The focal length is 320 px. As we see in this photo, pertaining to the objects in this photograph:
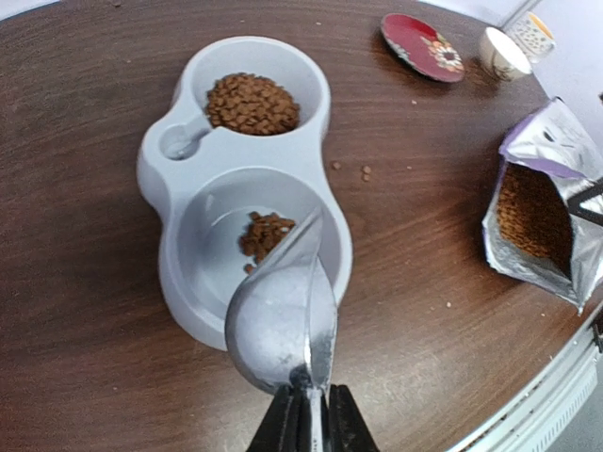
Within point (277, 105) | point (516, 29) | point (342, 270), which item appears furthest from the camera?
point (516, 29)

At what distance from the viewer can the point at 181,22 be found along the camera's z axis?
32.3 cm

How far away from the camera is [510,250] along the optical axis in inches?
13.36

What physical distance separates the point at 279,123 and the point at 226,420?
0.268 metres

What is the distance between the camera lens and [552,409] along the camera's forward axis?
32.6cm

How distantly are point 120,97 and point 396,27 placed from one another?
0.419 meters

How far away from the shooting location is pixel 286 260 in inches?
4.42

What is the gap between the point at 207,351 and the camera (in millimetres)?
237

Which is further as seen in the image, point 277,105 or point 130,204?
point 277,105

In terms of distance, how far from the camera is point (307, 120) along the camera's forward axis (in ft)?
0.942

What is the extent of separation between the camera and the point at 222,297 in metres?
0.249

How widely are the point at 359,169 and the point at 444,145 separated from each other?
14.6 cm

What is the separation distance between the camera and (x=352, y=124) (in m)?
0.346

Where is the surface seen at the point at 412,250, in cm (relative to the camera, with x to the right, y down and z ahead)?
(10.7, 1.6, 32.1)

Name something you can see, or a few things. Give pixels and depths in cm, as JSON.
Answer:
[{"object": "scoop", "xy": [283, 320], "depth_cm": 9.6}]

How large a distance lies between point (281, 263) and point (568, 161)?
37.1 cm

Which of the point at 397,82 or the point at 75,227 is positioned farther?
the point at 397,82

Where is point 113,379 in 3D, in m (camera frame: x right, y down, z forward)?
(-0.160, 0.117, 0.206)
